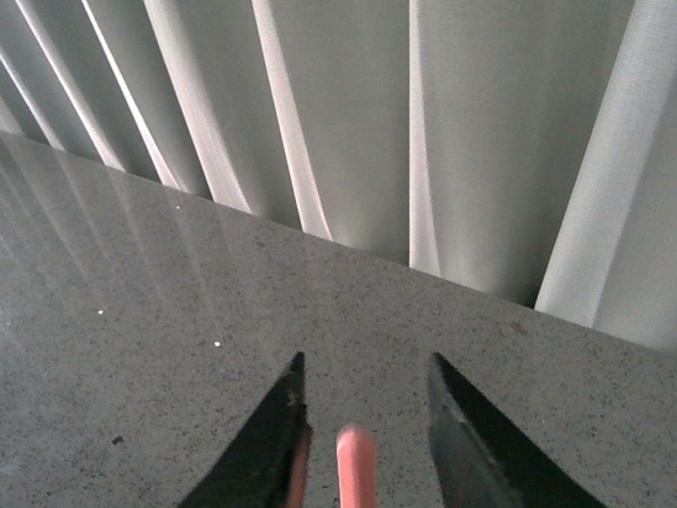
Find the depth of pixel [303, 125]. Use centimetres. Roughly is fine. 43 centimetres
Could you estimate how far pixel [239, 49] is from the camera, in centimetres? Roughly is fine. 45 centimetres
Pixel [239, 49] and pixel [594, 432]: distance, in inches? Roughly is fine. 17 inches
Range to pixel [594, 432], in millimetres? 330 millimetres
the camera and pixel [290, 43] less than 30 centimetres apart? nope
